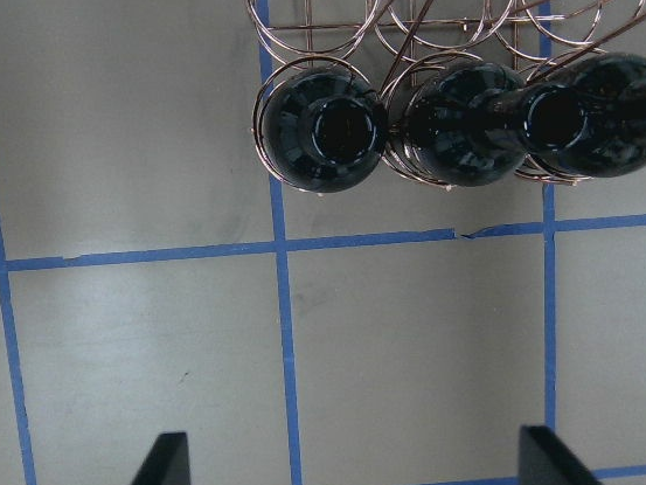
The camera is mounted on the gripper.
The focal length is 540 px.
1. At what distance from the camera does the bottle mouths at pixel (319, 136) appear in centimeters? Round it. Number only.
21
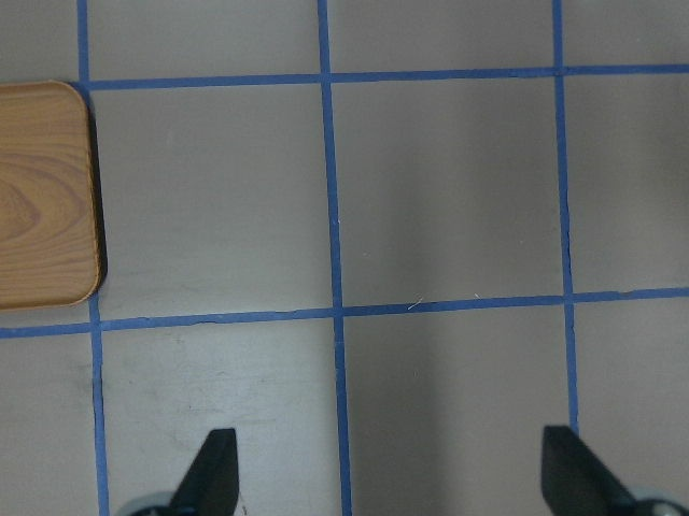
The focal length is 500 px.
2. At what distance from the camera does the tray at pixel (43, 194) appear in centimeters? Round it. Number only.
49
